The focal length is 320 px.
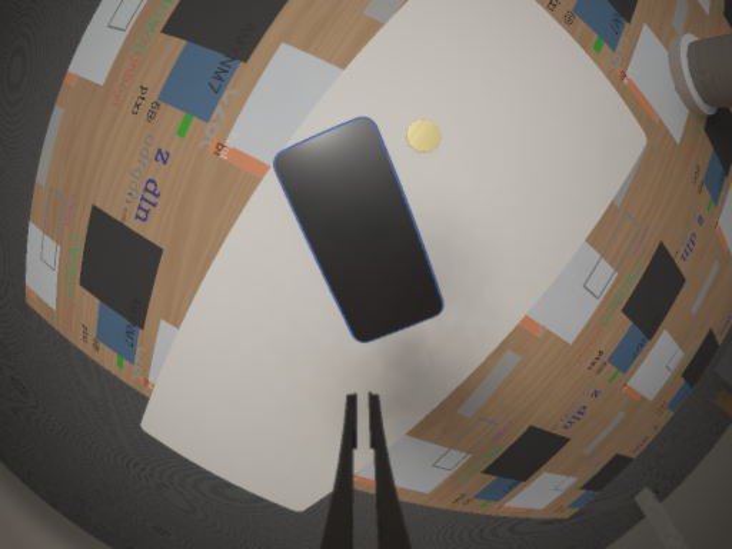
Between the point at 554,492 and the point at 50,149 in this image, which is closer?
the point at 50,149

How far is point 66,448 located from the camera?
122.7 cm

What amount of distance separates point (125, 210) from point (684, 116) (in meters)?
0.536

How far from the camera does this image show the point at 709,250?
0.765ft

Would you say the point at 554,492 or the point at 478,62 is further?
the point at 554,492

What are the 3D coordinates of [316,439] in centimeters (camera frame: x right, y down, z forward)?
(-4.8, 16.0, 28.2)

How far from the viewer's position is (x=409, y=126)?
0.196 m

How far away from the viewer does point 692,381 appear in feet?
0.993

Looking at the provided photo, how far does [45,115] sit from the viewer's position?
0.665 meters

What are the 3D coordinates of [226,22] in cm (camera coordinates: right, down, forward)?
(-10.0, -18.2, 16.7)

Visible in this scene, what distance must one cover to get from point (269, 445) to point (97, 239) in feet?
0.841

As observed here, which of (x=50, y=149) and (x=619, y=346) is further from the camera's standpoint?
(x=619, y=346)

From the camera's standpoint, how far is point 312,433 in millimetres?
279

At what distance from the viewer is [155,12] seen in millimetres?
156

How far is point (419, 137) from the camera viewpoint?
0.198 meters

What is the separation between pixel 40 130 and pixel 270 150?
4.421 ft

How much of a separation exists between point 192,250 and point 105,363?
187 millimetres
